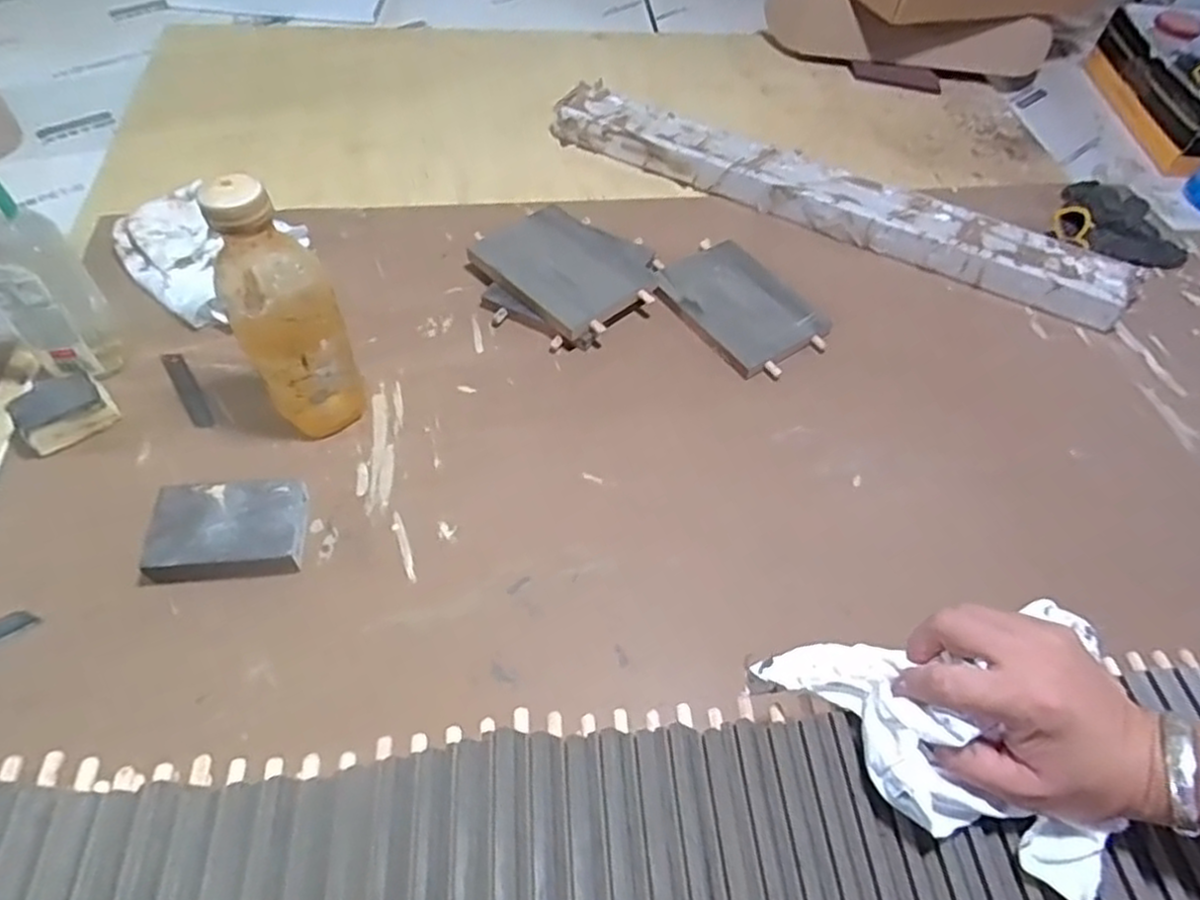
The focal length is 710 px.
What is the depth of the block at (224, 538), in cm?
51.8
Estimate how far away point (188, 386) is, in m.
0.61
